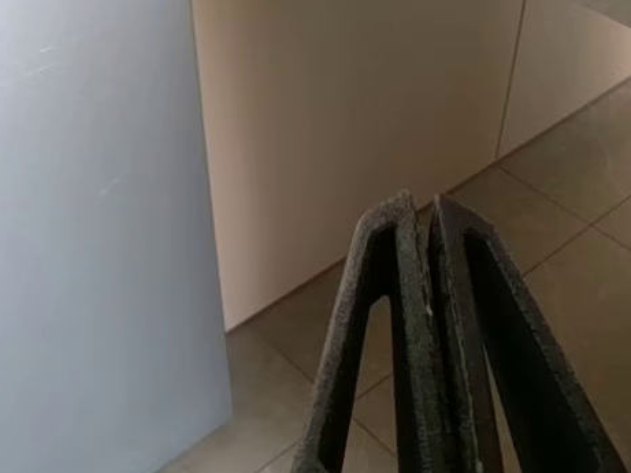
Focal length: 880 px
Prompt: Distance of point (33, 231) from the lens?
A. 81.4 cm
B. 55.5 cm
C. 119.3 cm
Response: A

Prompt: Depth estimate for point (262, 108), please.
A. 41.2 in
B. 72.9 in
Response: A

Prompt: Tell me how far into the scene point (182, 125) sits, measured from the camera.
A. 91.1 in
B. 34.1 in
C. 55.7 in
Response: B

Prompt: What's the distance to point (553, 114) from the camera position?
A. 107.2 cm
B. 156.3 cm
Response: B

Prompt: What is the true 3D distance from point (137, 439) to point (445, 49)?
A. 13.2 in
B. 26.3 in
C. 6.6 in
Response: B

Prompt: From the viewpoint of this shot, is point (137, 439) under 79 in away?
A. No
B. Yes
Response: B

